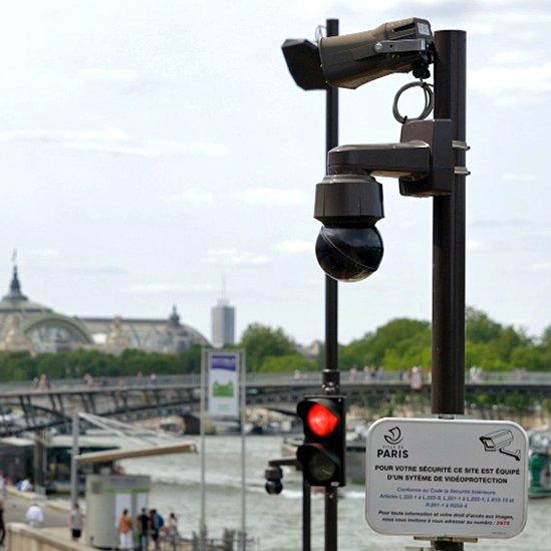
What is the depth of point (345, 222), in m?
6.551
